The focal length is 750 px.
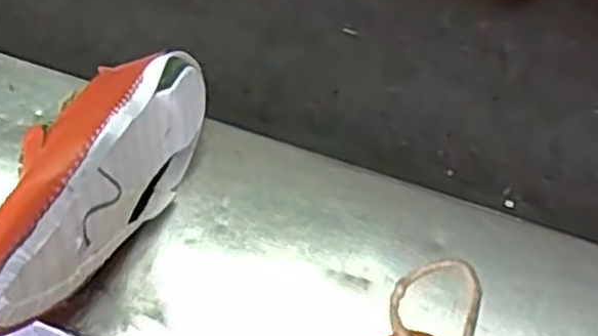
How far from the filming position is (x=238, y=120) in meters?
0.667

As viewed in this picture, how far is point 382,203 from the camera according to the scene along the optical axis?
57.5 centimetres

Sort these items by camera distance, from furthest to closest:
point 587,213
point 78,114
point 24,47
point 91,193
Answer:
point 24,47
point 587,213
point 78,114
point 91,193

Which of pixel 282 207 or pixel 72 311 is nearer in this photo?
pixel 72 311

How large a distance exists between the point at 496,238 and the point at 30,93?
0.407 m

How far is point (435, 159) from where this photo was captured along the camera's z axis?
0.662 m

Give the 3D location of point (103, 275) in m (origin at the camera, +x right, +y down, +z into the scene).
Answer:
(-0.136, 0.075, 0.517)

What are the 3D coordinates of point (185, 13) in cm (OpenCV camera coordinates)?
(-12.3, -16.6, 79.9)

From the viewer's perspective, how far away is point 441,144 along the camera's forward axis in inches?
26.57

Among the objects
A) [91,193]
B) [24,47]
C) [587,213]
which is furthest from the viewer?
[24,47]

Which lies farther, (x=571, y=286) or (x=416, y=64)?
(x=416, y=64)

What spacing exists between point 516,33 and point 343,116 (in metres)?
0.222

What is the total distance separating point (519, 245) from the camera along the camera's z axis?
0.547 metres

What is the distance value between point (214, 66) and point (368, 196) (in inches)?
9.47

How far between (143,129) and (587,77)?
438mm

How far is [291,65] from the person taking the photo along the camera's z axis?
29.50 inches

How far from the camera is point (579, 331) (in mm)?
505

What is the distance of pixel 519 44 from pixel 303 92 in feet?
0.752

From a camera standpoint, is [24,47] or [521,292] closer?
[521,292]

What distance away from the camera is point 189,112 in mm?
575

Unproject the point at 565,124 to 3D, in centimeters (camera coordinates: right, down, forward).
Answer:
(23.3, -3.9, 69.4)

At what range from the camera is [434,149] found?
0.671 metres

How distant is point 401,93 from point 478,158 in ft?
0.340
